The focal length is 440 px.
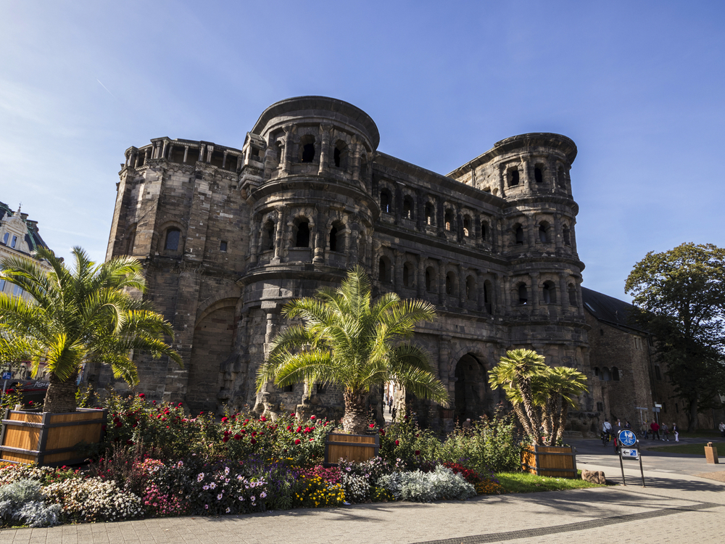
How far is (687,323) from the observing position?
36106 millimetres

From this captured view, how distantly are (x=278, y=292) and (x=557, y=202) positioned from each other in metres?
21.1

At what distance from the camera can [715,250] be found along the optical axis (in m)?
36.4

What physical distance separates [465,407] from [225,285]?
16.1m

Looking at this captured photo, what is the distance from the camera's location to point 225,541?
20.5 ft

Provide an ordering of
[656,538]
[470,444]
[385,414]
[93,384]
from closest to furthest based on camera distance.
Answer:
[656,538] < [470,444] < [93,384] < [385,414]

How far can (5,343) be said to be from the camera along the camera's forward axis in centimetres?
939

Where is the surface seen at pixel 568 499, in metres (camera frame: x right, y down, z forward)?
(4.98, 5.53, 10.90)

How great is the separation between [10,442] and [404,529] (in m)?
8.20

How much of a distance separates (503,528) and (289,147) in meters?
18.3

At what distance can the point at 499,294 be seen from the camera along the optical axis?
2929 centimetres

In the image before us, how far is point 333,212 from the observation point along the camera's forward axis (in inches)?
807

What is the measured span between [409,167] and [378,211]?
18.1 feet

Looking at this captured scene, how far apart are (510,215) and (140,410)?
26.7m

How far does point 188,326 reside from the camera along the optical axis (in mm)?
20254

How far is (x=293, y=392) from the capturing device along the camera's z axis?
17.7m

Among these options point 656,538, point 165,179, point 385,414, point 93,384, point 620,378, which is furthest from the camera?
point 620,378

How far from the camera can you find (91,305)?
975 centimetres

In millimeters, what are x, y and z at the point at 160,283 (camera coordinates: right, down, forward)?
(-9726, 531, 20421)

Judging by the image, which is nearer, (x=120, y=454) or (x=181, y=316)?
(x=120, y=454)

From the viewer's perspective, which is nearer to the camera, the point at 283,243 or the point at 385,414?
the point at 283,243

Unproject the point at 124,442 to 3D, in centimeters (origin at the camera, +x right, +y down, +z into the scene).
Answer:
(-521, 371, 924)
